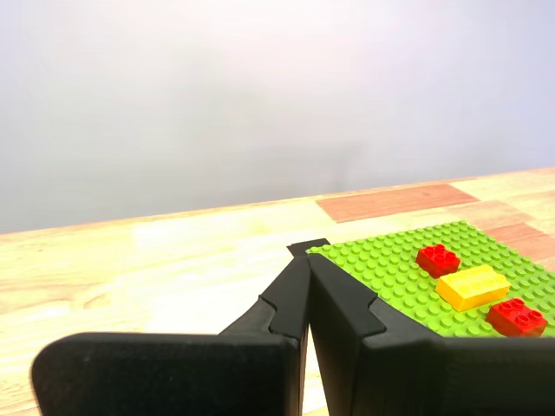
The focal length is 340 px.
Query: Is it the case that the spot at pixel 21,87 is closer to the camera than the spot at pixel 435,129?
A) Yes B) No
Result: A
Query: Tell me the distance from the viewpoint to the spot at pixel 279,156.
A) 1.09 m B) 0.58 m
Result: A
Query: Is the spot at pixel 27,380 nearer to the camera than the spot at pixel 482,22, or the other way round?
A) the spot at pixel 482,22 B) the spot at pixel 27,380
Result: B
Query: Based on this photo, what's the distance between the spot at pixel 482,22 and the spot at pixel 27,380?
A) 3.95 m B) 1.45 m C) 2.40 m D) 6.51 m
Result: B
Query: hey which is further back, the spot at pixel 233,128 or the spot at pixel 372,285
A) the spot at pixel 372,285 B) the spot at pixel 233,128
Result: B
